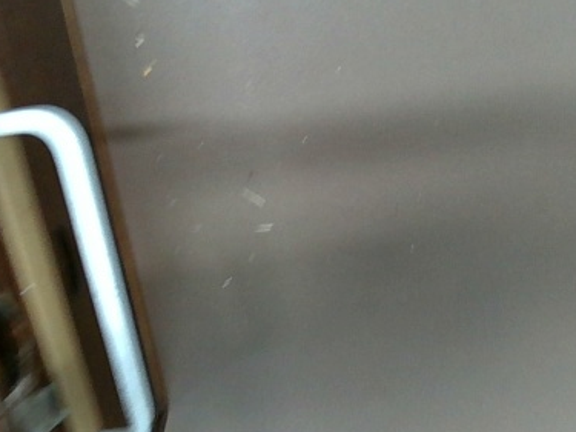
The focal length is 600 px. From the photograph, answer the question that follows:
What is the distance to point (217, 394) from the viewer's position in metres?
0.442

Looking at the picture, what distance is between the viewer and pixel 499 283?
16.58 inches

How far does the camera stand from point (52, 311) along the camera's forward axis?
241 millimetres

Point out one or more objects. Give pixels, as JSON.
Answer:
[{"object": "handle", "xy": [92, 283]}]

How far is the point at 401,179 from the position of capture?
15.53 inches

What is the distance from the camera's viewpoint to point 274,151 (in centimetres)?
38.5

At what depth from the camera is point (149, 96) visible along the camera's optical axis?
0.370 metres

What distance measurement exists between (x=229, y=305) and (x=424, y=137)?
0.172 metres

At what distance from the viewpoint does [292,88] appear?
373mm

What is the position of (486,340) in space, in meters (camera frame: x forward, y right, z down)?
(0.435, 0.140, 0.089)

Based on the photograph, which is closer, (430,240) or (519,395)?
(430,240)

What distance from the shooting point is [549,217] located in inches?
16.00

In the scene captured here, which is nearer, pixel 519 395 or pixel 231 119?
pixel 231 119

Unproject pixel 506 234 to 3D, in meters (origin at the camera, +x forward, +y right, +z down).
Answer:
(0.409, 0.143, 0.013)

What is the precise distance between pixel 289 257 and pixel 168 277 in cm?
8.6

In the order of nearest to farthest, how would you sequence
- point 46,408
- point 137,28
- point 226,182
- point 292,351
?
point 46,408 → point 137,28 → point 226,182 → point 292,351

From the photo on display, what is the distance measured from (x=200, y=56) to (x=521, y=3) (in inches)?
7.43

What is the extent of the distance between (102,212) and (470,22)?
9.87 inches
